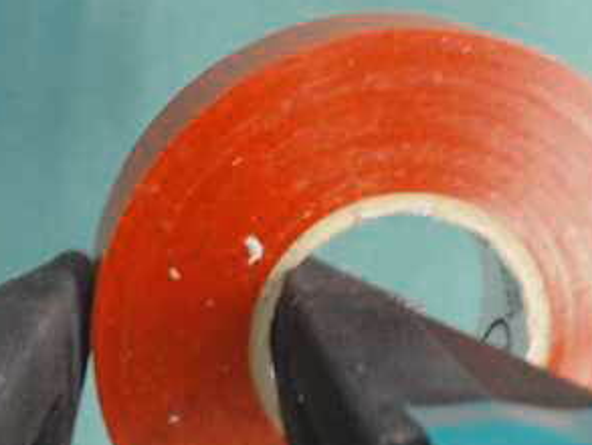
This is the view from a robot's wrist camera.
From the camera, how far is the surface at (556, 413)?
9.9 centimeters.
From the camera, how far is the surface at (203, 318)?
14.1 centimeters.
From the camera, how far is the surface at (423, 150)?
14.0 centimeters.
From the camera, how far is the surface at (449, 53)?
13.9 centimeters.
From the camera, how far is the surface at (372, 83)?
13.9 centimeters.
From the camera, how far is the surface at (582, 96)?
14.2 centimeters.
